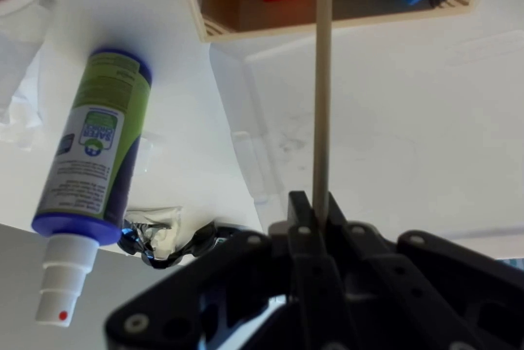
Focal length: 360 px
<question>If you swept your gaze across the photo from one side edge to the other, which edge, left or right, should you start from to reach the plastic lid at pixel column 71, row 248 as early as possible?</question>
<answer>left</answer>
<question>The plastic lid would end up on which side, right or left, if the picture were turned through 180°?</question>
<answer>right</answer>
